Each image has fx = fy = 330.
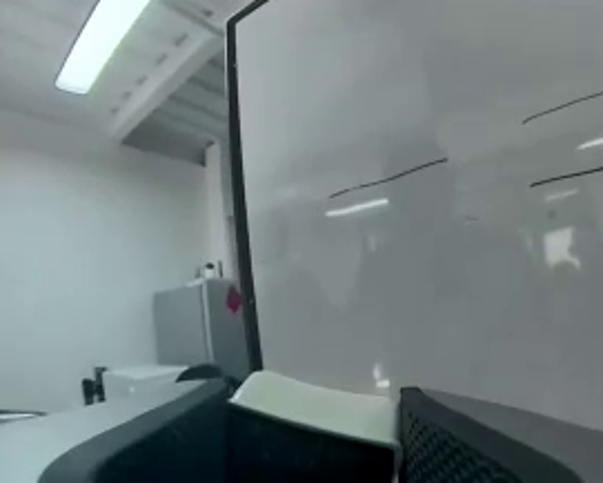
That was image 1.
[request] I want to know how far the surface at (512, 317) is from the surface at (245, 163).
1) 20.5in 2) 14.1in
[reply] 2
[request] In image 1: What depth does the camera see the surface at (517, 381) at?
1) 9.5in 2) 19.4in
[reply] 1
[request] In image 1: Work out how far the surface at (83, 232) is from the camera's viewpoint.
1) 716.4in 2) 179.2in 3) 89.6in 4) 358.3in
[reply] 3
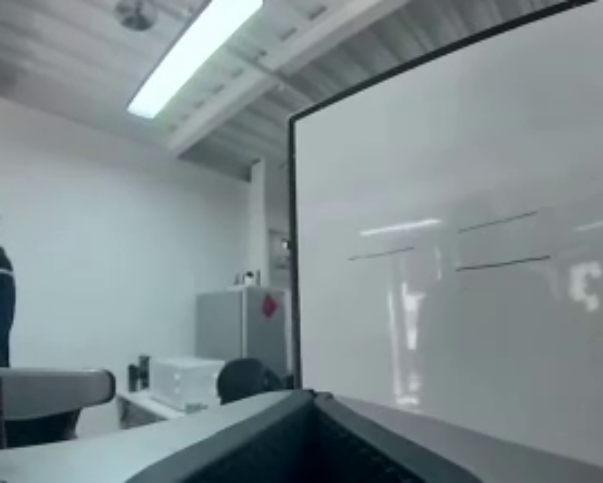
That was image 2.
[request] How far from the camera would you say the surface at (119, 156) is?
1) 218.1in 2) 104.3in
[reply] 2
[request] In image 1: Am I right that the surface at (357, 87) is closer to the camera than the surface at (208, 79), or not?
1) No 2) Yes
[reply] 2
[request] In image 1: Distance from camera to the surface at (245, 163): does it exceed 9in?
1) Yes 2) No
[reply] 1
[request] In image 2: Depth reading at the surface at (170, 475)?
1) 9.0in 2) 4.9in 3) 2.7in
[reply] 3
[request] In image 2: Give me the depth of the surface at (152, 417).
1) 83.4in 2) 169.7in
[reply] 1
